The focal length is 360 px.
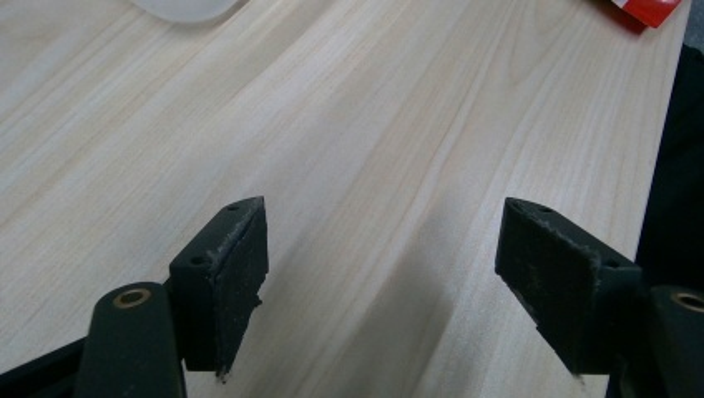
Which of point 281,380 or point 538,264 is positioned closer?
point 538,264

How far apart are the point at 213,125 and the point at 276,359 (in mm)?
87

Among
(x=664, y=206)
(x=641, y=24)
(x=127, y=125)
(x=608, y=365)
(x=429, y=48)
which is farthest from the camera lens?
(x=664, y=206)

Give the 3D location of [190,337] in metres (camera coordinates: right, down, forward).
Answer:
(-0.030, 0.026, 0.066)

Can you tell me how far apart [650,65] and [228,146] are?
0.205 metres

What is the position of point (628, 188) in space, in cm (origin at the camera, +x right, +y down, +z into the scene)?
(11.5, -0.5, 14.8)

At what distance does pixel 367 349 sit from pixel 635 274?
0.075m

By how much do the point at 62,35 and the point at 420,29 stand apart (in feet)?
0.495

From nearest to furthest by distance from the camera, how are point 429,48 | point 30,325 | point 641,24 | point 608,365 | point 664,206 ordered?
point 608,365 → point 30,325 → point 429,48 → point 641,24 → point 664,206

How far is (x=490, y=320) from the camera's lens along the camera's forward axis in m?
0.121

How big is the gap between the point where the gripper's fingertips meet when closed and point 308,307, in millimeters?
36

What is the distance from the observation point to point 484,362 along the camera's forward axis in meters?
0.116

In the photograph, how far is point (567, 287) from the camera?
7.3 centimetres

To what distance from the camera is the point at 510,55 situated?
0.169 m

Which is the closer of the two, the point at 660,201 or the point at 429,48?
the point at 429,48

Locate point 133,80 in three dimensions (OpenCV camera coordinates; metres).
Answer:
(-0.085, -0.046, 0.139)

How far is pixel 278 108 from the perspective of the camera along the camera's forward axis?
0.468 ft

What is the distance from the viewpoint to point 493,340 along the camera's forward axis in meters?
0.119

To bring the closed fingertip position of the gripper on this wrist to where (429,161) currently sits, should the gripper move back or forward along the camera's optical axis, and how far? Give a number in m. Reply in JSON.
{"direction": "forward", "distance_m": 0.028}

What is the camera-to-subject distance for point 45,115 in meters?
0.129

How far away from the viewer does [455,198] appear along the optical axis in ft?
0.450

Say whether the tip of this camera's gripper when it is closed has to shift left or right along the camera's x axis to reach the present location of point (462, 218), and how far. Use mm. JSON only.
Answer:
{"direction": "right", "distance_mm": 32}

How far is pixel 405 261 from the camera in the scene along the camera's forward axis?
4.95 inches

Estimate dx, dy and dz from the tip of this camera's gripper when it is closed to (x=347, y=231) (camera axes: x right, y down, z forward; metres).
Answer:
(-0.011, 0.004, 0.014)

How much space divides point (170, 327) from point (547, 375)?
11.6 centimetres

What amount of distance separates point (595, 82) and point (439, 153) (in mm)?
92
